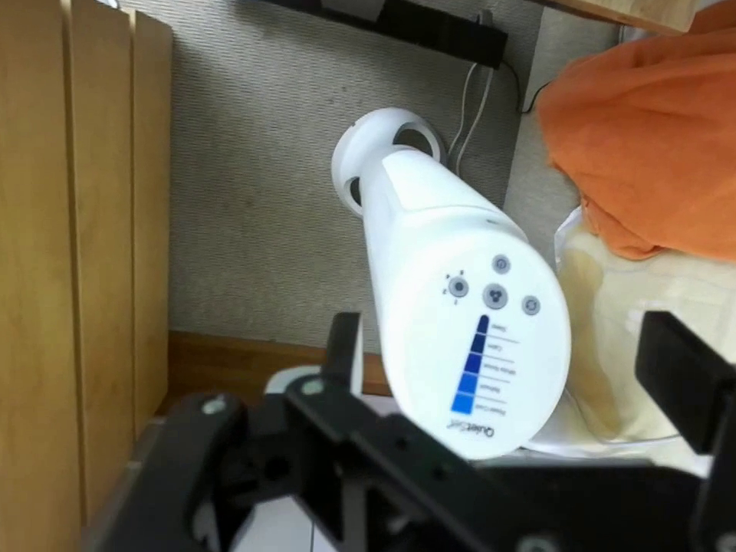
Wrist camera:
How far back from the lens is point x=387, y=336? Estimated at 0.351 m.
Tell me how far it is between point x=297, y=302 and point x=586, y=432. About 0.768 m.
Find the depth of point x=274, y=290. 1.328 m, roughly.
